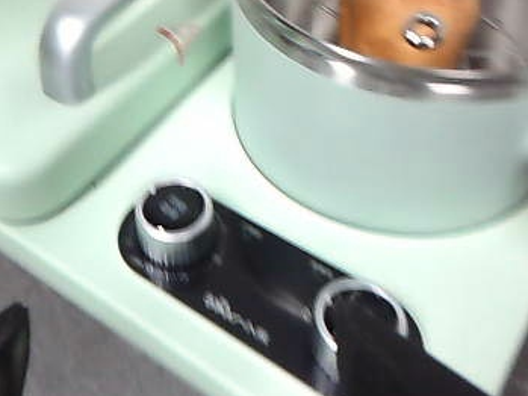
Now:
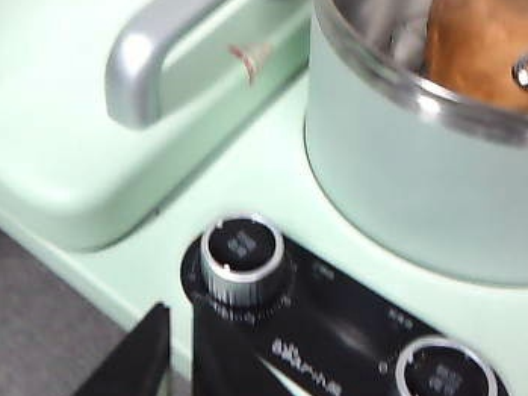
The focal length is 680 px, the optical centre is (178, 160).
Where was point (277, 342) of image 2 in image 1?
[210, 297]
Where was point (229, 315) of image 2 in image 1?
[164, 276]
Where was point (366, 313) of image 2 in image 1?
[291, 266]
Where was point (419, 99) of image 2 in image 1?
[330, 61]
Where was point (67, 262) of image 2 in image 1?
[9, 236]
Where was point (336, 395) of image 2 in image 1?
[265, 341]
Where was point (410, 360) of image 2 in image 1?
[329, 304]
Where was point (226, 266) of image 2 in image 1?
[159, 228]
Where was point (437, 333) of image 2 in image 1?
[353, 279]
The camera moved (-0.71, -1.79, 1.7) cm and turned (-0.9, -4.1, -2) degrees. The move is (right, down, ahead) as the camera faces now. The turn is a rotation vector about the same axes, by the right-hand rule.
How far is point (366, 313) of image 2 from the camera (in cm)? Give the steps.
Match in image 1: (291, 266)
Lens distortion: small
Without the rotation = (291, 266) rotated by (0.9, 4.1, 2) degrees = (338, 261)
Shift in y = 261 - 313 = -52 px
Pixels from centre = 261 - 160 = 101 px
Depth = (focal length * move down - pixels from centre * move ahead) / shift = (680 * (-1.79) - 101 * 1.7) / (-52) = (-1217.2 - 171.7) / (-52) = -1388.9 / (-52) = 26.7 cm
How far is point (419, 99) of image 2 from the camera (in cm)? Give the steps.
Match in image 1: (330, 61)
Lens distortion: small
Without the rotation = (330, 61) rotated by (0.9, 4.1, 2) degrees = (386, 54)
Shift in y = 54 - 99 = -45 px
Pixels from centre = 54 - 160 = -106 px
Depth = (focal length * move down - pixels from centre * move ahead) / shift = (680 * (-1.79) - (-106) * 1.7) / (-45) = (-1217.2 - (-180.2)) / (-45) = -1037 / (-45) = 23.0 cm
